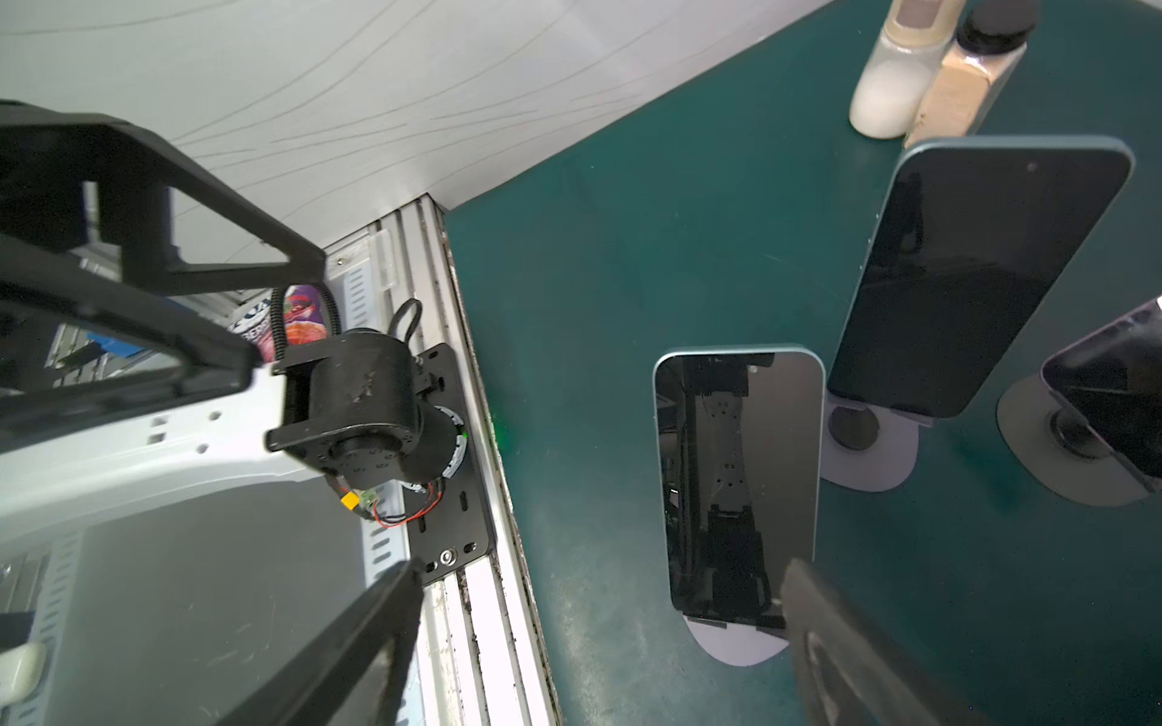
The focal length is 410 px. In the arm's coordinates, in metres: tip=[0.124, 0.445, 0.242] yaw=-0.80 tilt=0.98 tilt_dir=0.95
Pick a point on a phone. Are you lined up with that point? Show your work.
Phone: at (739, 485)
Going straight down, the gripper lands at: (667, 582)
Gap right in the image ~ 0.042 m
Gap up in the image ~ 0.037 m
Image right, in the arm's axes = (cos(yaw), sin(yaw)) = (cos(-0.80), sin(-0.80)) = (0.697, -0.717)
Image up, in the arm's axes = (-sin(yaw), cos(yaw)) = (0.717, 0.697)
Move = gap right * image right + gap up * image up = 0.042 * (0.697, -0.717) + 0.037 * (0.717, 0.697) = (0.056, -0.004) m
Goal = tip + move = (0.124, 0.445) + (0.056, -0.004) = (0.180, 0.441) m
Length of the move = sqrt(0.056**2 + (-0.004)**2) = 0.056 m
Lined up (within 0.02 m)? 0.056 >= 0.02, so no
